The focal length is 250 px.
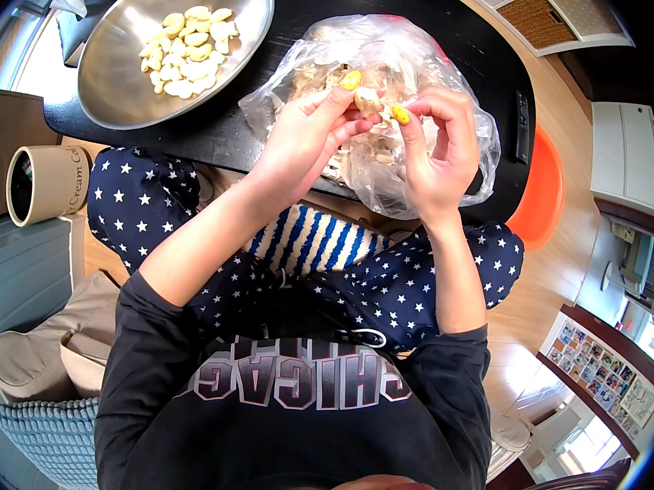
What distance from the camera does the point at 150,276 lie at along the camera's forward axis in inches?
8.48

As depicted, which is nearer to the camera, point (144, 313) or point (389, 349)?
point (144, 313)

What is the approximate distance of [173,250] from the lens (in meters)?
0.21

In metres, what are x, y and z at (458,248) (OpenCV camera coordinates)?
(0.131, 0.002, 0.227)

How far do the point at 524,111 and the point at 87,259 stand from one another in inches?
54.15

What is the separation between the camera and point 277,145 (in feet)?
0.59

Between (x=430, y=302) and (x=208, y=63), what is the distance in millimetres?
453

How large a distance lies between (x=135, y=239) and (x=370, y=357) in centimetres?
29.5

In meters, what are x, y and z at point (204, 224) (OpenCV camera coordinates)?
(-0.106, -0.019, 0.200)

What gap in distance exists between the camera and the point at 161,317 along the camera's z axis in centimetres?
22.0

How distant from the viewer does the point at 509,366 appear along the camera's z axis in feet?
4.76

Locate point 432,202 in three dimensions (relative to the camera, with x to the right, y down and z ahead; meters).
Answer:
(0.086, -0.035, 0.191)

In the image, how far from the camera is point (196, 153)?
0.27 metres

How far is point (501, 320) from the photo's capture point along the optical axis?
107.7 centimetres

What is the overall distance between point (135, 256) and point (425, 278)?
40.2 centimetres

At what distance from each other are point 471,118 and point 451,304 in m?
0.21

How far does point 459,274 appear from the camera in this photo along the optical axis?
0.24 meters

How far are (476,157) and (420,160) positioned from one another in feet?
0.14

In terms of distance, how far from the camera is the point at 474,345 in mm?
268
